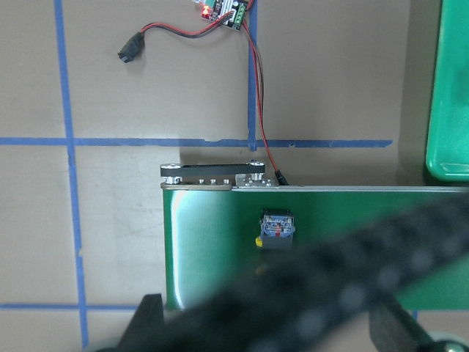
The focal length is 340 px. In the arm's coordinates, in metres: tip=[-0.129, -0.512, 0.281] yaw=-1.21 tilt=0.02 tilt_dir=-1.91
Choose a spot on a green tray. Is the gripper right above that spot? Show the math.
Green tray: pixel (448, 131)
Where the gripper would land: (262, 299)
Gap right in the picture ≈ 0.273 m
Gap up in the picture ≈ 0.074 m
Picture right, in the arm's axes = (cos(yaw), sin(yaw)) = (cos(-1.21), sin(-1.21)) = (0.353, -0.936)
Picture up, in the arm's axes = (-sin(yaw), cos(yaw)) = (0.936, 0.353)
Move = gap right · picture right + gap up · picture up = 0.273 · (0.353, -0.936) + 0.074 · (0.936, 0.353) = (0.166, -0.229) m
Target = tip + move = (-0.129, -0.512) + (0.166, -0.229) = (0.037, -0.741) m
Length of the move = √(0.166² + (-0.229)²) = 0.283 m
Lined up (within 0.02 m)? 0.283 ≥ 0.02, so no
